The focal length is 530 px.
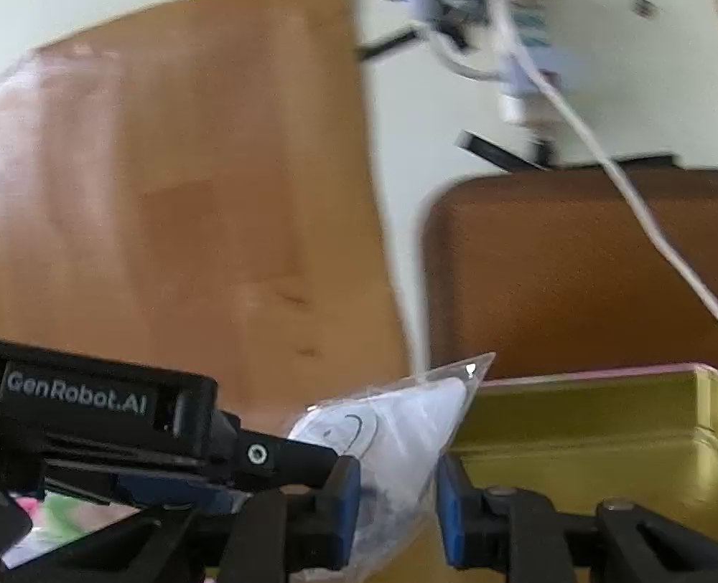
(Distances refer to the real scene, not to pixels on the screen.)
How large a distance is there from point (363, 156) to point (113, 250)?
30.5 cm

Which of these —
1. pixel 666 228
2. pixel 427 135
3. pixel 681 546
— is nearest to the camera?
pixel 681 546

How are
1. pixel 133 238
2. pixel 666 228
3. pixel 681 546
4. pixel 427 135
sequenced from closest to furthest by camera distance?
pixel 681 546
pixel 666 228
pixel 427 135
pixel 133 238

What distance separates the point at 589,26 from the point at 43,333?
2.421 ft

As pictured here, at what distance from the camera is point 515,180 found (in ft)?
1.567

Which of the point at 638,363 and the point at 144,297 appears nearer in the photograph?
the point at 638,363

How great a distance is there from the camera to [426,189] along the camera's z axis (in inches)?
20.09

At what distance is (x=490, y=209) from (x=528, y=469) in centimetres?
23.3

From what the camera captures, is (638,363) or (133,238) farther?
(133,238)

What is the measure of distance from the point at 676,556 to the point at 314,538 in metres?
0.061

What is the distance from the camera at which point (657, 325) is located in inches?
17.90

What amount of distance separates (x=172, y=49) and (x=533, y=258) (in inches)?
17.47

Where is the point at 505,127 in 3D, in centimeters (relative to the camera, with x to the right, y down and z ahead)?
(13.9, -16.2, 49.0)

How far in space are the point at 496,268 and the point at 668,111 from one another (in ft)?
0.824

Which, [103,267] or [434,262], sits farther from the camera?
[103,267]

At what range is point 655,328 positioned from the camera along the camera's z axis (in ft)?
1.494

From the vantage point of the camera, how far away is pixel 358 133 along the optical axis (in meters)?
0.515

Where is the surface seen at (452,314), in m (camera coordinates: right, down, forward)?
(0.088, 0.021, 0.498)

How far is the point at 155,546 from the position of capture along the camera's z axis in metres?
0.071

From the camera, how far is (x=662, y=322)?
1.488 ft

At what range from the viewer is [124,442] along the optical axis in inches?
3.68

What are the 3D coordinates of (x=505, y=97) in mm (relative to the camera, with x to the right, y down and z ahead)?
(132, -181, 460)

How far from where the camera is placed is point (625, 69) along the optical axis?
0.464 m
